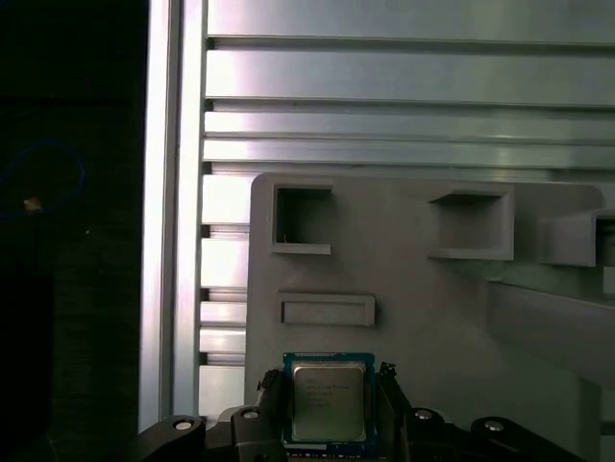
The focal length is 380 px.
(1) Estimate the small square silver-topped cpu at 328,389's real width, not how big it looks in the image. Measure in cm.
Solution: A grasp on the small square silver-topped cpu at 328,389 requires a jaw opening of about 2.8 centimeters.
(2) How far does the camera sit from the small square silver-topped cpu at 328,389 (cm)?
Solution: From the lens, the small square silver-topped cpu at 328,389 is about 15.1 centimeters away.
